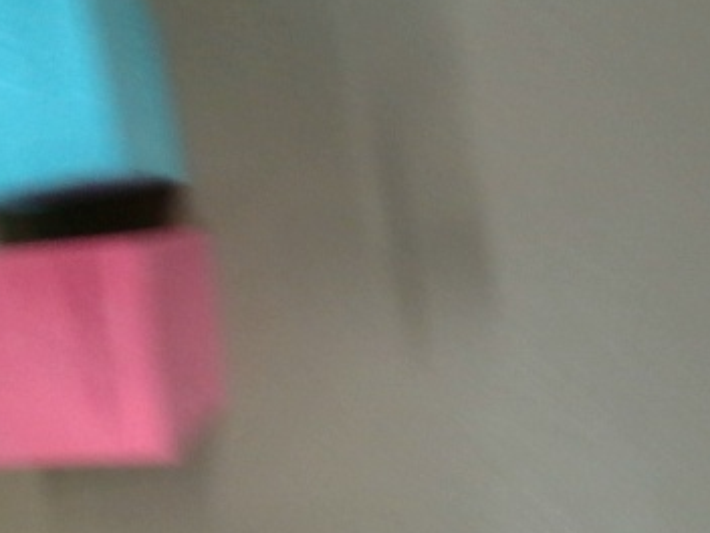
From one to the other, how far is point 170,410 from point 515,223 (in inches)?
4.95

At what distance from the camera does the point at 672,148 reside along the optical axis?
25.5 cm

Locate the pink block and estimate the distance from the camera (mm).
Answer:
(75,350), 214 mm

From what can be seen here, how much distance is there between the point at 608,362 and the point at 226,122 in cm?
15.2

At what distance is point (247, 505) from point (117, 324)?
0.097 meters

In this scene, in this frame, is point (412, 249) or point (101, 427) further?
point (412, 249)

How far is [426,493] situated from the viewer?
271mm

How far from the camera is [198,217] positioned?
26.9cm

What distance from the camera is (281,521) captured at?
27.6cm

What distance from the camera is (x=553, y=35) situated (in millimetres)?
255

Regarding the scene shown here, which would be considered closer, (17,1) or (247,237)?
(17,1)

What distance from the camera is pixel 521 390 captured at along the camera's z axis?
0.265 metres

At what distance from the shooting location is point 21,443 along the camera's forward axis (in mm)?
218

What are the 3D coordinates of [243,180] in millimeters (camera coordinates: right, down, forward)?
(-38, -29, 267)

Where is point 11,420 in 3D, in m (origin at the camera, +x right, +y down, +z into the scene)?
(-0.096, 0.043, 0.218)

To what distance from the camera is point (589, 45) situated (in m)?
0.254

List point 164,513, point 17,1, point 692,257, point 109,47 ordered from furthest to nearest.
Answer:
point 164,513 → point 692,257 → point 109,47 → point 17,1

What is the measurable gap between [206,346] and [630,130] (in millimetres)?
157
